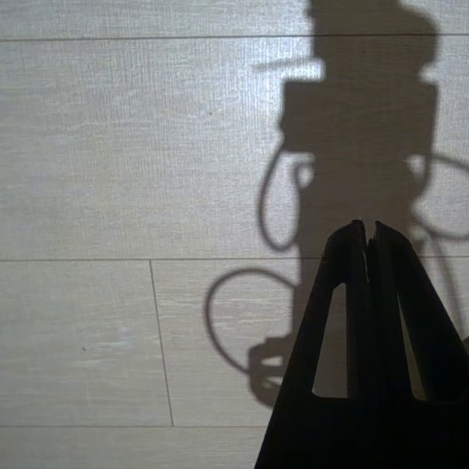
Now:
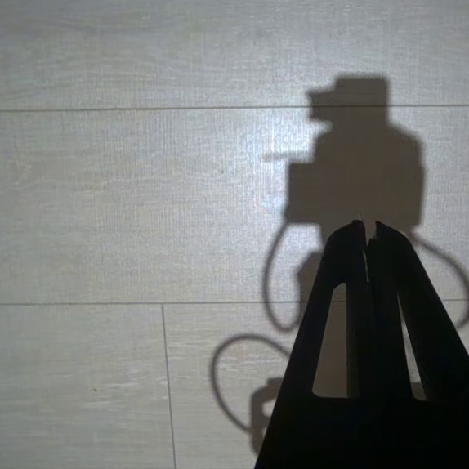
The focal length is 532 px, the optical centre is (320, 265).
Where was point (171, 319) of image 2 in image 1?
[160, 277]
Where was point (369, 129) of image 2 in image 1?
[380, 63]
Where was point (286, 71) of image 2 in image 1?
out of view
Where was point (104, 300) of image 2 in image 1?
[87, 256]
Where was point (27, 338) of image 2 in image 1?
[7, 296]
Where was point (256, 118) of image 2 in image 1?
[247, 49]
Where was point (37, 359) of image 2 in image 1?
[19, 317]
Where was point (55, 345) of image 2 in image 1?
[37, 303]
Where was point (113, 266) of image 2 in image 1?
[94, 220]
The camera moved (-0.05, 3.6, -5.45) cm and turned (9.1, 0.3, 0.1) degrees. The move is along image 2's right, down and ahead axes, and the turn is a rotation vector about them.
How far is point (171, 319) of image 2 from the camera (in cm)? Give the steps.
Same point in image 1: (160, 277)
Lens distortion: small
Without the rotation = (160, 277) rotated by (-9.1, -0.3, -0.1) degrees = (154, 363)
Parallax in y = 363 - 319 = 44 px
Pixels from centre = 363 - 265 = 98 px
Depth = (focal length * move down - pixels from centre * move ahead) / parallax = (532 * 3.6 - 98 * (-5.45)) / 44 = (1915.2 - (-534.1)) / 44 = 2449.3 / 44 = 55.7 cm
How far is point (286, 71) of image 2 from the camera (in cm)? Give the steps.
Same point in image 1: out of view, so can't triangulate
Depth by eye ≈ 51.2 cm
